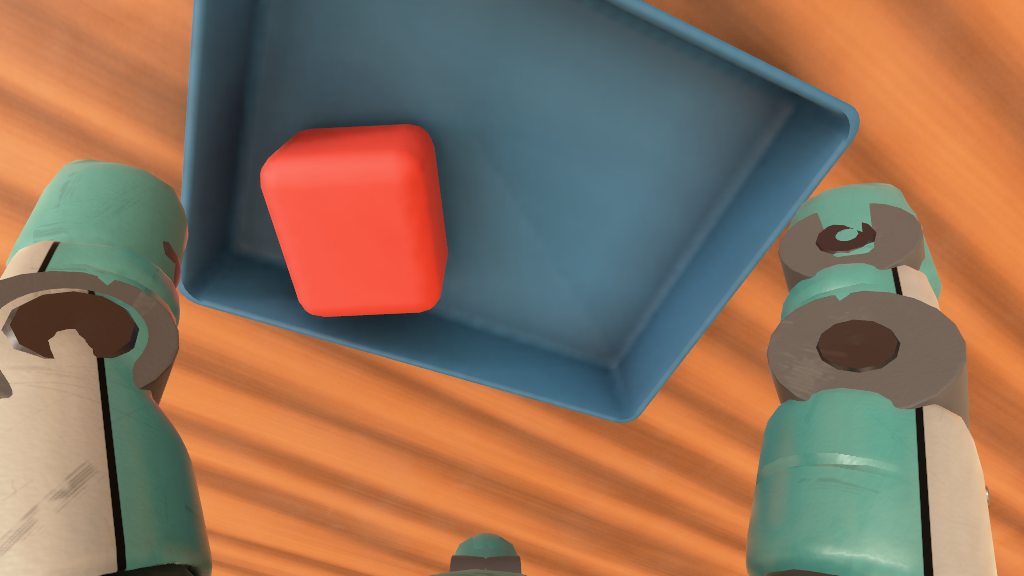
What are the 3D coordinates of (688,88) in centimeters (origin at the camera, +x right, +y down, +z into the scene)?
(7.3, -8.2, 21.1)

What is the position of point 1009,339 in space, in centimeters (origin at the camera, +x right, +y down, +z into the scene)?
(28.6, 3.0, 29.4)

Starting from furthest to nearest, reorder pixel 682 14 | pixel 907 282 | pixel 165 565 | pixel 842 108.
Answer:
pixel 682 14 > pixel 842 108 > pixel 907 282 > pixel 165 565

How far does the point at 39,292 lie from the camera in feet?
0.215

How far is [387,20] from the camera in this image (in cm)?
19.5

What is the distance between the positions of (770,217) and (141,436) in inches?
8.40

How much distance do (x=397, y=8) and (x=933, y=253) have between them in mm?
282

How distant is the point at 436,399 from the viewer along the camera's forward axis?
0.311m

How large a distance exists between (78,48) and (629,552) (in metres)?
0.455

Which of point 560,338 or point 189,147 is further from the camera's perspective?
point 560,338

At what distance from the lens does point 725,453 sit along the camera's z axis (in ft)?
1.129

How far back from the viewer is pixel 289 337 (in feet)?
0.928

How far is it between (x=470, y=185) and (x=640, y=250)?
0.293ft

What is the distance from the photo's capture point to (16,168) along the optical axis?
0.228 metres

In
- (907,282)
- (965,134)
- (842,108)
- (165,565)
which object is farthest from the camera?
(965,134)

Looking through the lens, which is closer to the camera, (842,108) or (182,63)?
(842,108)

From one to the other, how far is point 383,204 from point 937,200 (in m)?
0.258

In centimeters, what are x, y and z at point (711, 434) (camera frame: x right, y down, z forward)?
(13.0, 9.6, 33.3)

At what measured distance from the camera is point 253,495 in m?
0.359

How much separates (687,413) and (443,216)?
200 millimetres

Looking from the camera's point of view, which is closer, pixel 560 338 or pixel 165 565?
pixel 165 565

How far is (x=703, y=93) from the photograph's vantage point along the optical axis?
0.212 meters

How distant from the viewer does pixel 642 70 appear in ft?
0.678
